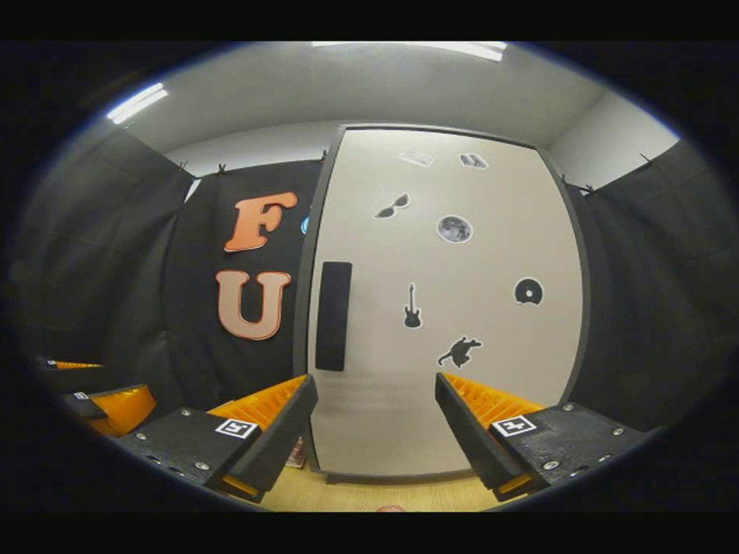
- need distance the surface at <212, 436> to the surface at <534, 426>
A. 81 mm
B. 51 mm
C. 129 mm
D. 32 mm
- C
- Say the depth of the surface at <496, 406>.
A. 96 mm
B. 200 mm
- A
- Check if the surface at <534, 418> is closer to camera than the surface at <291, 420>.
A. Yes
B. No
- A
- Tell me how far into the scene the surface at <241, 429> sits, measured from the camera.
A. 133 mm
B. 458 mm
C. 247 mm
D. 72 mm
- D
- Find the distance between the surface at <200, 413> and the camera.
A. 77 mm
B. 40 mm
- A
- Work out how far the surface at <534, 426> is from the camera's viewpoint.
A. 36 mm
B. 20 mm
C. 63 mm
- C
